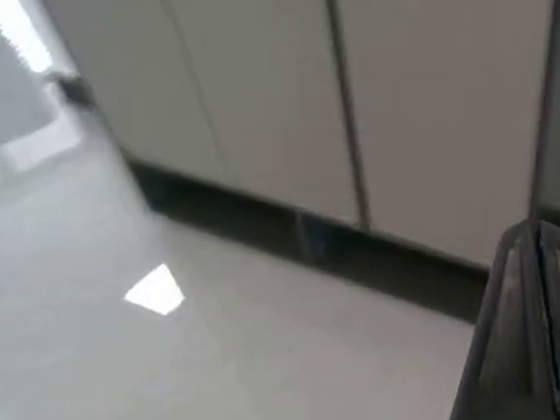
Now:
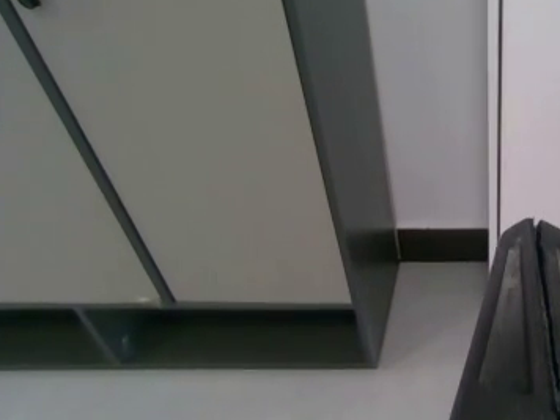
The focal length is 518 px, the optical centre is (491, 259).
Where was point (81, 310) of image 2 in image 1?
[299, 213]
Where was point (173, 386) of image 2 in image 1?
[348, 297]
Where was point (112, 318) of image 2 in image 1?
[319, 226]
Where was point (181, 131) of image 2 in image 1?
[423, 85]
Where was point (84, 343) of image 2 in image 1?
[290, 238]
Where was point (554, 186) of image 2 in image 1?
out of view
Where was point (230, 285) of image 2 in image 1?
[419, 228]
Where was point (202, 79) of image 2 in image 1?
[455, 43]
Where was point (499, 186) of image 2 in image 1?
out of view
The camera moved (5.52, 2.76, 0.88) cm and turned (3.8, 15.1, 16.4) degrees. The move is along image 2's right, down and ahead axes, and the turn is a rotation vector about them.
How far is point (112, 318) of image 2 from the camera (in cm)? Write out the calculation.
In image 1: (319, 226)
Lens distortion: small
With the camera's turn undone = (319, 226) rotated by (-3.8, -15.1, -16.4) degrees = (153, 336)
Shift in x = 153 - 112 = 41 px
Pixels from centre = 153 - 491 = -338 px
Depth = (focal length × move right - pixels from centre × move ahead) / shift = (518 × 5.52 - (-338) × 0.88) / 41 = (2859.36 - (-297.44)) / 41 = 3156.8 / 41 = 77.0 cm
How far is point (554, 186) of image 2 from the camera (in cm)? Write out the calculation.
In image 1: out of view, so can't triangulate
Estimated depth ≈ 61.7 cm
